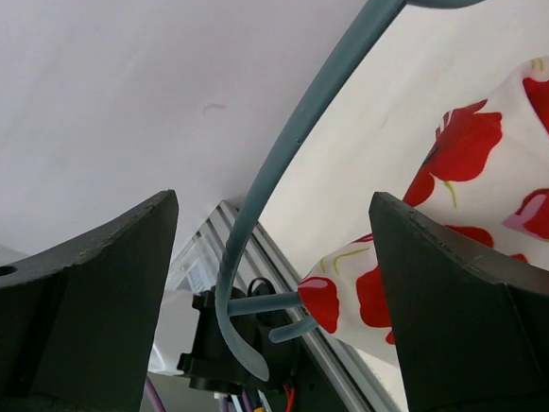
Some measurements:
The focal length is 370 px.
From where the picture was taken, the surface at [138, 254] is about 11.2 cm away.
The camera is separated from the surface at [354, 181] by 51.4 cm.
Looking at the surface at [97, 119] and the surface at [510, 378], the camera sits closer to the surface at [510, 378].
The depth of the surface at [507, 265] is 8.4 cm.
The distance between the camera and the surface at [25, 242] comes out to 48.6 cm.
